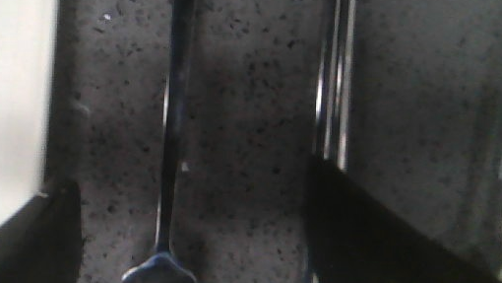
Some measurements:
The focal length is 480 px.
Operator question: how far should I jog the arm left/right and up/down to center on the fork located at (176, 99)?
Left 7 mm, up 10 mm
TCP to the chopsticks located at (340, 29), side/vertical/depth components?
Right 45 mm, up 30 mm, forward 54 mm
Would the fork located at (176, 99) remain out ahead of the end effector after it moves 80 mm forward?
No
